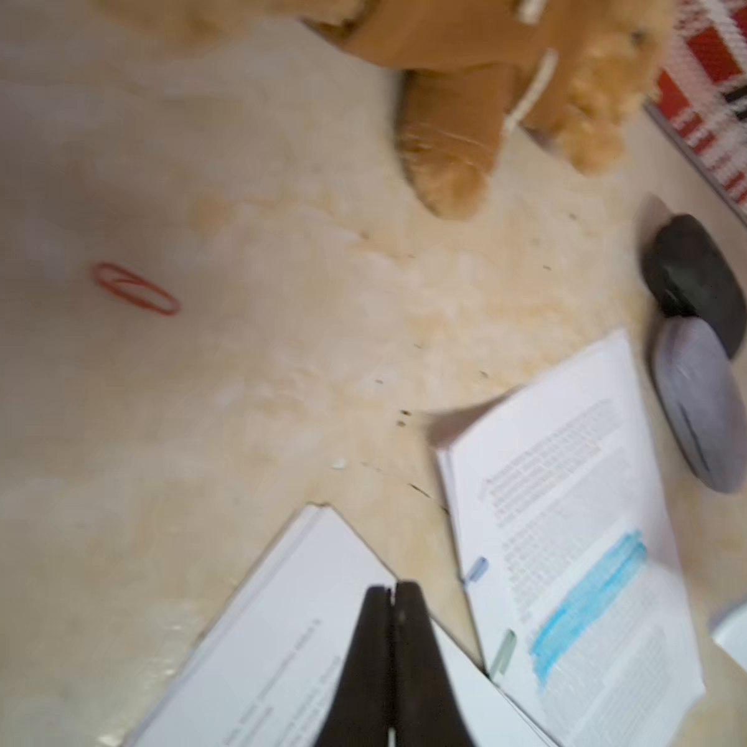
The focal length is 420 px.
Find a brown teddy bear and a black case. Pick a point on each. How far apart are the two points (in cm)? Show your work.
Brown teddy bear: pixel (551, 66), depth ≈ 20.2 cm
Black case: pixel (692, 284), depth ≈ 33.6 cm
Offset in the image plane ≈ 18.0 cm
Depth offset = 33.6 − 20.2 = 13.4 cm
Straight-line distance = √(offset in the image plane² + depth offset²) = √(18.0² + 13.4²) = 22.4 cm
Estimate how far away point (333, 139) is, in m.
0.198
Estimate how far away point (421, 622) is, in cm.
8.1
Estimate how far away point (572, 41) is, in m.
0.198
